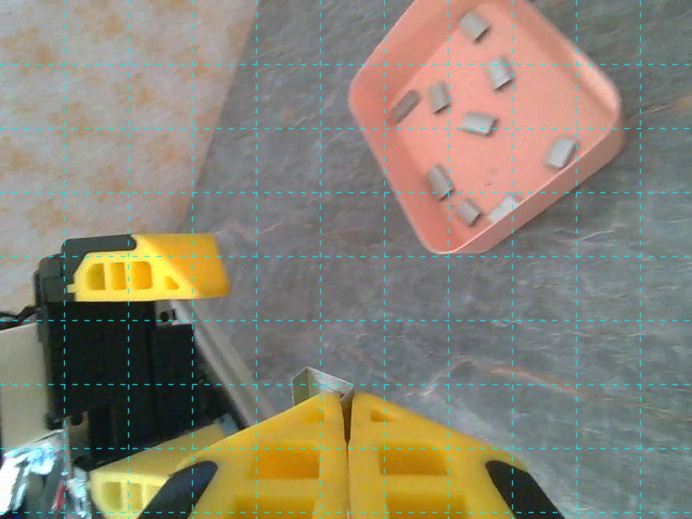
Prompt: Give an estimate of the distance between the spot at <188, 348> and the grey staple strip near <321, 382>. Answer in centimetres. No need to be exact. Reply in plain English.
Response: The segment joining the spot at <188, 348> and the grey staple strip near <321, 382> has a length of 14 centimetres.

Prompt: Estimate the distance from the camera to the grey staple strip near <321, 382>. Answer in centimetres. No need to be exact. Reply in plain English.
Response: The grey staple strip near <321, 382> appears at a camera distance of 11 centimetres.

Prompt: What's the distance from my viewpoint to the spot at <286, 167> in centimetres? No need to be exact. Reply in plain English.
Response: In camera coordinates, the spot at <286, 167> has a depth of 47 centimetres.

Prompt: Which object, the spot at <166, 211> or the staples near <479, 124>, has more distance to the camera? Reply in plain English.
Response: Comparing the spot at <166, 211> with the staples near <479, 124>, the object at greater depth is the spot at <166, 211>.

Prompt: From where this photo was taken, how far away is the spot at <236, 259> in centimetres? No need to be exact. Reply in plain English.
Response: The camera's distance to the spot at <236, 259> comes out to 52 centimetres.

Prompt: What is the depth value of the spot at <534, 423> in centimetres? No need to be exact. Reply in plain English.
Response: The camera is separated from the spot at <534, 423> by 25 centimetres.

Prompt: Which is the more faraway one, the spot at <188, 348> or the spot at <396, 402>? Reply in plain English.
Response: Checking the spot at <188, 348> against the spot at <396, 402>, the farther from the camera turns out to be the spot at <396, 402>.

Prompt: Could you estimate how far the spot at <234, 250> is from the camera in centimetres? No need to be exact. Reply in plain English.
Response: The photo places the spot at <234, 250> at a depth of 53 centimetres.

